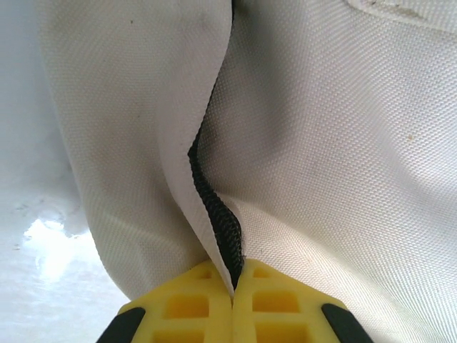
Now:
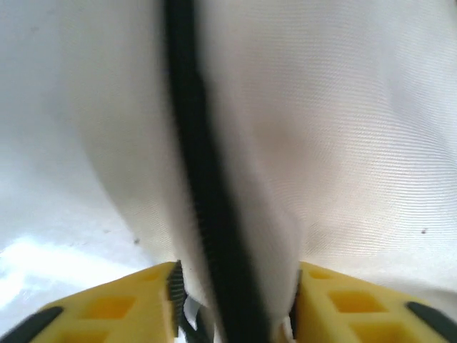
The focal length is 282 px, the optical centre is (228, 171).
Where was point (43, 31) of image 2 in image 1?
out of view
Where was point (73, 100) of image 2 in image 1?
out of view
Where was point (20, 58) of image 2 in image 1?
out of view
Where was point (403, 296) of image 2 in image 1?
on the gripper
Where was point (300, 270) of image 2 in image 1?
on the gripper
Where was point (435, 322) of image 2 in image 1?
on the gripper
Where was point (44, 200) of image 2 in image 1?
out of view
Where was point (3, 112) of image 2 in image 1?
out of view
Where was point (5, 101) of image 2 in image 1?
out of view
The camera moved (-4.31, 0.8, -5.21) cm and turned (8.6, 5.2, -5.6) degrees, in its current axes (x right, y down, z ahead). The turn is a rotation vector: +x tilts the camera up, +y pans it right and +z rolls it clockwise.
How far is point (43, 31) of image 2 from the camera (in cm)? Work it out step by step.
Same point in image 1: out of view, so can't triangulate
Depth: about 11.3 cm
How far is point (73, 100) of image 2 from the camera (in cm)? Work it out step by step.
Same point in image 1: out of view, so can't triangulate
Depth: about 12.2 cm
